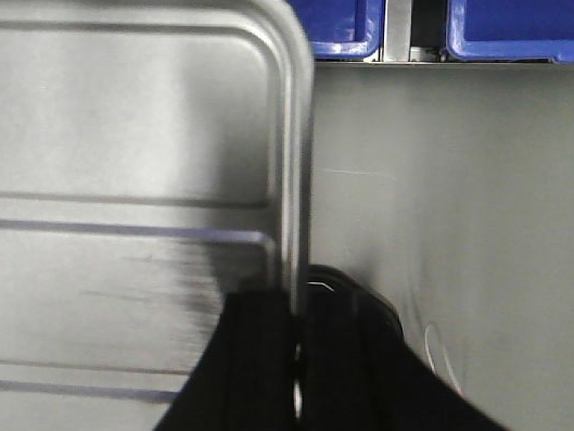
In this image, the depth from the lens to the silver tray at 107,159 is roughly 12.6 centimetres.
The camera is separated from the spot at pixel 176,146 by 12.3 centimetres.
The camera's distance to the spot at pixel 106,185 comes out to 12.7 centimetres.
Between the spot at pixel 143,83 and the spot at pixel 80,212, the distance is 3.5 centimetres.
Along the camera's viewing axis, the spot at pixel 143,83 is 12.1 centimetres out.
